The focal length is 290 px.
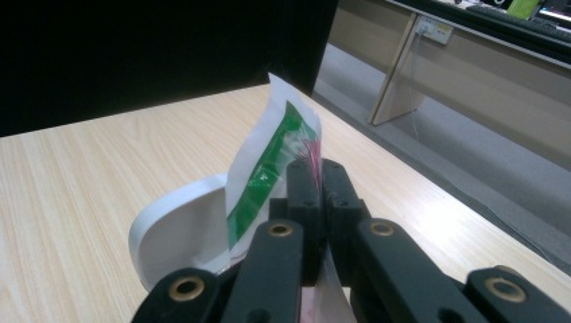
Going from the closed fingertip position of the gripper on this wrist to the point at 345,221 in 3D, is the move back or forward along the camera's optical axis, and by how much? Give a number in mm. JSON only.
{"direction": "back", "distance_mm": 32}

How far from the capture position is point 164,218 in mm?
139

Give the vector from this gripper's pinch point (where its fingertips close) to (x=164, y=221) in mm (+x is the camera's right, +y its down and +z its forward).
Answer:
(-66, 22, 28)

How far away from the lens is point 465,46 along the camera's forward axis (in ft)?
4.520

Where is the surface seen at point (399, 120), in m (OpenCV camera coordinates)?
(0.802, -0.288, 2.052)

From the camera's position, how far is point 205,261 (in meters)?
0.194

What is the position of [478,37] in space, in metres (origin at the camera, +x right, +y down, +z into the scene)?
(0.885, -0.569, 1.326)

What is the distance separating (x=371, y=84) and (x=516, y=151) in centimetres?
109.5

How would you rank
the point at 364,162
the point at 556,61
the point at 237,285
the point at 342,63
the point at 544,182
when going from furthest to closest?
the point at 342,63, the point at 544,182, the point at 556,61, the point at 364,162, the point at 237,285

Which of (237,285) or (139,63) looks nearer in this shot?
(237,285)

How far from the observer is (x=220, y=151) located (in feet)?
1.473

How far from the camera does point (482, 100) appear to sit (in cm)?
141.9

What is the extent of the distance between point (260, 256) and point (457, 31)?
1681 mm

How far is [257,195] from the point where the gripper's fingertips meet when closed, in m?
0.035

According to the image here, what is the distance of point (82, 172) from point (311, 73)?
4.188 ft

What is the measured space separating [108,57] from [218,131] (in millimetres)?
534

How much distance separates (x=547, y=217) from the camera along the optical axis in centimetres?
155.3

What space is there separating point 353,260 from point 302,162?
2.11 inches

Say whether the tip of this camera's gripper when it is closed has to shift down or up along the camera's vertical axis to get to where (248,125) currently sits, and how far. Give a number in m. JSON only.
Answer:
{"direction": "up", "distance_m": 0.069}

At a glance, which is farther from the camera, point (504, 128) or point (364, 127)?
point (364, 127)

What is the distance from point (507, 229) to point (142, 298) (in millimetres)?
1713

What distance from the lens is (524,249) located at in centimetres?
40.8

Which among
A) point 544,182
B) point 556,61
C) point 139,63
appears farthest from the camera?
point 544,182

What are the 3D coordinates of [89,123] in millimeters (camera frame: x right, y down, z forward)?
(-300, -59, 446)

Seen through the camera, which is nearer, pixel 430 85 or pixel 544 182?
pixel 430 85

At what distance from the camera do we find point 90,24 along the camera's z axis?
28.49 inches

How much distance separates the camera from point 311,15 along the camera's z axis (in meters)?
1.295
